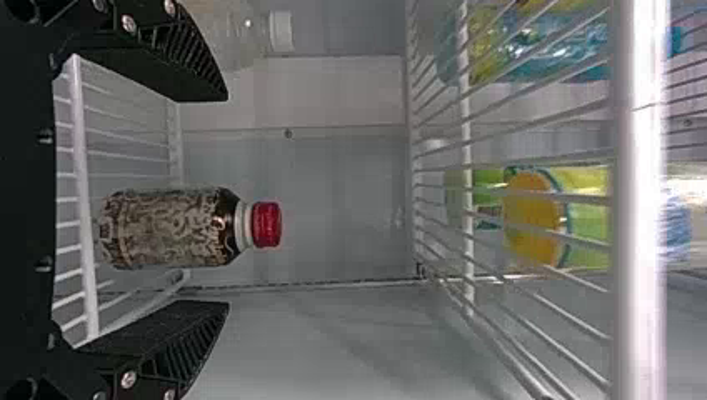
Seen from the camera, the dark red-capped bottle lies at a depth of 26cm.
Taking its longest dimension, the dark red-capped bottle measures about 13cm.
Width-wise, the dark red-capped bottle comes in at 6cm.
